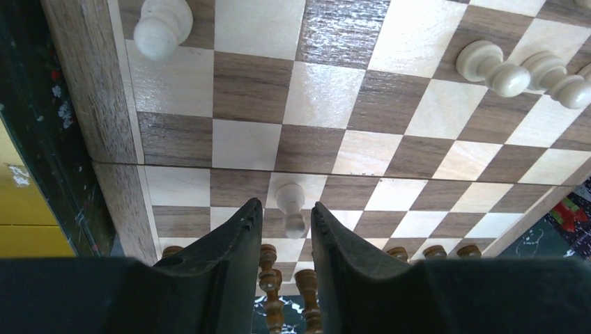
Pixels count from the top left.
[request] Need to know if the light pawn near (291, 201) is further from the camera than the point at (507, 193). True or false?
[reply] false
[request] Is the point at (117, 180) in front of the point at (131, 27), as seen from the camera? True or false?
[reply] false
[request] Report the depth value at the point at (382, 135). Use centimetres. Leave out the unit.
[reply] 14.8
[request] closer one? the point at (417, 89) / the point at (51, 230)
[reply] point at (417, 89)
